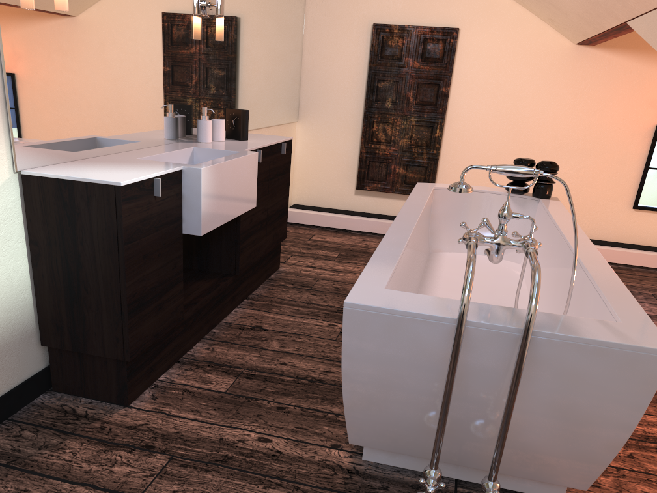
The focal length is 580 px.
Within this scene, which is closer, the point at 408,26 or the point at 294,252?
the point at 294,252

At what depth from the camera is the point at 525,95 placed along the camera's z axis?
4.45 metres

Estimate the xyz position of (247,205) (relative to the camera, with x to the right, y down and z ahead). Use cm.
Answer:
(-38, -19, 273)

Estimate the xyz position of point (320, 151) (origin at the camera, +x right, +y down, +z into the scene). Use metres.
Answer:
(-0.07, -0.81, 4.94)

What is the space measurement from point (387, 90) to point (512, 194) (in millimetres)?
1705

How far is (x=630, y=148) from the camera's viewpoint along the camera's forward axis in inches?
172

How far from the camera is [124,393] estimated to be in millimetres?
2115

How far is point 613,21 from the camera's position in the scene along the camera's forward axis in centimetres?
301

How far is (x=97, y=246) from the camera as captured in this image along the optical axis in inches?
75.2

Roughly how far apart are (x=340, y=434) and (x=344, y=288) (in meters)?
1.51

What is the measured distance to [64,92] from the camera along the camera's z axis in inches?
80.8

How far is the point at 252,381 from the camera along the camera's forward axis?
2.37 m

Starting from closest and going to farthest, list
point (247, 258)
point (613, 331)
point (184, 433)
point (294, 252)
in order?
point (613, 331) → point (184, 433) → point (247, 258) → point (294, 252)

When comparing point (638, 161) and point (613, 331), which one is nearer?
point (613, 331)

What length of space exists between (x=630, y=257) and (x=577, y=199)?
59cm

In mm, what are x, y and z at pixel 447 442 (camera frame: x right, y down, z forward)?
(359, 593, 1726)

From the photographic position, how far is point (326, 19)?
183 inches

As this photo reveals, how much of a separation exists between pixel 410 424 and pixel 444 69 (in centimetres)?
341

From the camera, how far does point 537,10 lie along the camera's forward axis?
4078 mm

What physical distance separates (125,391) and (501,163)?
11.5 ft

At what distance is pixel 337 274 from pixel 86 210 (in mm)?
2081

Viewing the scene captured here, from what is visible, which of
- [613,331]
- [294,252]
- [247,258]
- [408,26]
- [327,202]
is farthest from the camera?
[327,202]
